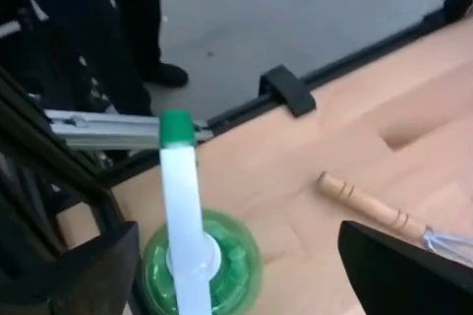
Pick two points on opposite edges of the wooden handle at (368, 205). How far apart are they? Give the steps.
Physical span ≈ 9.6 cm
Edge pixels: (318, 179), (423, 234)
Span in pixels = √((423 - 318)² + (234 - 179)²) = 119 px
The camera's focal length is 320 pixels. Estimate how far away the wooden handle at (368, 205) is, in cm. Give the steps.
Distance from the camera = focal length · physical span / span in pixels = 320 · 9.6 / 119 = 25.8 cm
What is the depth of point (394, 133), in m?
0.302
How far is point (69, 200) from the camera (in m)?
0.301
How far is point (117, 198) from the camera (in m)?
0.303
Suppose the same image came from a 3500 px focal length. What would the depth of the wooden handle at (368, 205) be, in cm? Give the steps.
Distance from the camera = focal length · physical span / span in pixels = 3500 · 9.6 / 119 = 282.4 cm
